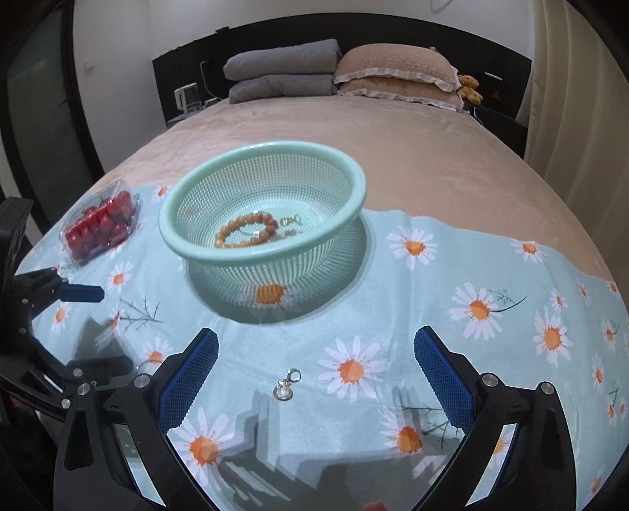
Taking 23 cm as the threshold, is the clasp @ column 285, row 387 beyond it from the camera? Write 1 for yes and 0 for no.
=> 0
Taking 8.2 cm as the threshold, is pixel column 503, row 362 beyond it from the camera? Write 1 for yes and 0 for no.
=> 1
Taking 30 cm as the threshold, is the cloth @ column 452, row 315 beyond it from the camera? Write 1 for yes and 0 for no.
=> 0
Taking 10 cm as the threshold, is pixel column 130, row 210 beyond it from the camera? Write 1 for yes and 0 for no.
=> 1
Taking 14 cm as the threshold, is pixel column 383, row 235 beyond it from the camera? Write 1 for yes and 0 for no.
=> 1
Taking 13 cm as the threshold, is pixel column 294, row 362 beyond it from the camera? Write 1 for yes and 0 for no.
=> 1
